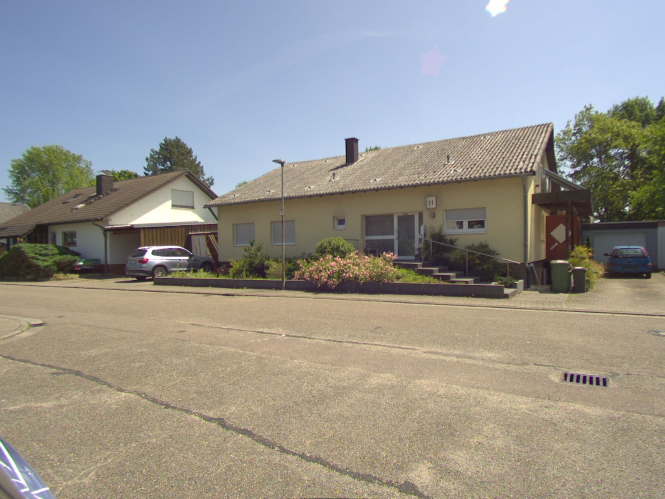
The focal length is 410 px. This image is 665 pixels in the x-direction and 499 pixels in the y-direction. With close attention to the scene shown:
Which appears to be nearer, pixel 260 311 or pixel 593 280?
pixel 260 311

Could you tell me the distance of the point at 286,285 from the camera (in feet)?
51.4

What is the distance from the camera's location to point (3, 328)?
9322mm

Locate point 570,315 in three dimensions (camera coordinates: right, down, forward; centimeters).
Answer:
(590, 159, 1026)

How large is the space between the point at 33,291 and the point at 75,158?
64.8m

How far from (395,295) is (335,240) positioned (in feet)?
20.7

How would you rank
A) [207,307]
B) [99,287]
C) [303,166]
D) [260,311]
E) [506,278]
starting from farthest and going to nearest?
[303,166], [99,287], [506,278], [207,307], [260,311]

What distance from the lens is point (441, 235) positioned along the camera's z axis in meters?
16.3

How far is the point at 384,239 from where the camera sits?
18.6 metres

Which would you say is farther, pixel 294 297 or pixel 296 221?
pixel 296 221

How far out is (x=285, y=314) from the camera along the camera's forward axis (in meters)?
10.6

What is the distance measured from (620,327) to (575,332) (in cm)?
131

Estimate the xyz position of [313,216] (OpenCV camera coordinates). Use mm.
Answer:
(-938, -1583, 20177)

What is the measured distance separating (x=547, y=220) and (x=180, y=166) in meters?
48.1

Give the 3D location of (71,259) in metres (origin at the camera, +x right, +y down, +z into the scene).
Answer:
(-16.01, 0.58, 25.60)

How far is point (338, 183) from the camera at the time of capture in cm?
2097

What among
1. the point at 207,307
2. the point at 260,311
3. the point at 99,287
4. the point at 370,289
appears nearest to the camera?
the point at 260,311

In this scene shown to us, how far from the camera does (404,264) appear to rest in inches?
709

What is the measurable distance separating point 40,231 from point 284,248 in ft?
68.1

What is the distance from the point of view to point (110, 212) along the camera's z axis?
25115 millimetres

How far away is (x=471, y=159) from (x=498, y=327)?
1199cm

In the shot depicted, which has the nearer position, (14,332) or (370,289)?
(14,332)

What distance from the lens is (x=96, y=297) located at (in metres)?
16.0
